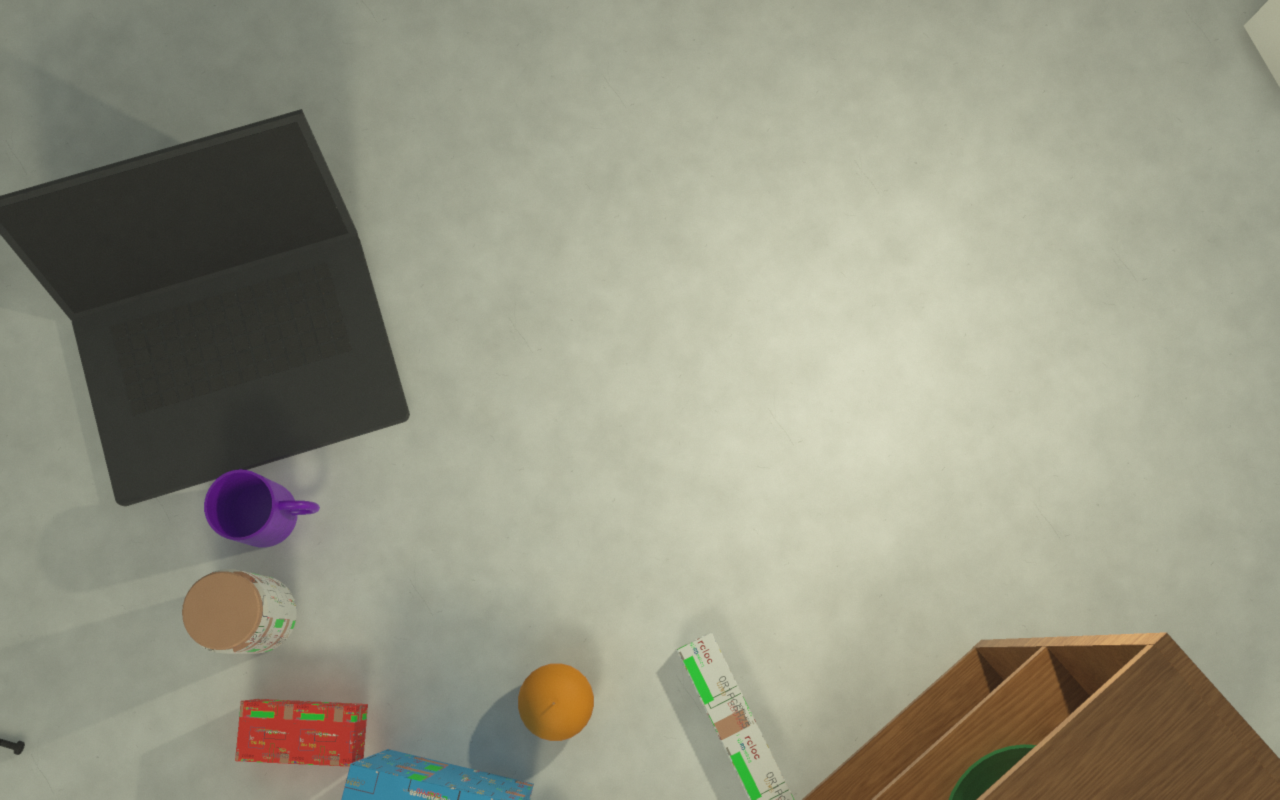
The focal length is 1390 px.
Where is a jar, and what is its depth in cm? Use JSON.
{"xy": [238, 612], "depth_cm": 143.7}
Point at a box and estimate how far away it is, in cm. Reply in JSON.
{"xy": [301, 732], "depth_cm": 149.6}
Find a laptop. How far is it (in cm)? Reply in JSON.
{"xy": [212, 304], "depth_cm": 164.0}
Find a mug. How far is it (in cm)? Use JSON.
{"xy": [251, 507], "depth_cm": 160.6}
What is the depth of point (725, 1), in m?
1.73
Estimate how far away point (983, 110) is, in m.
1.70
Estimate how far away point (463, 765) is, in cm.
156.0
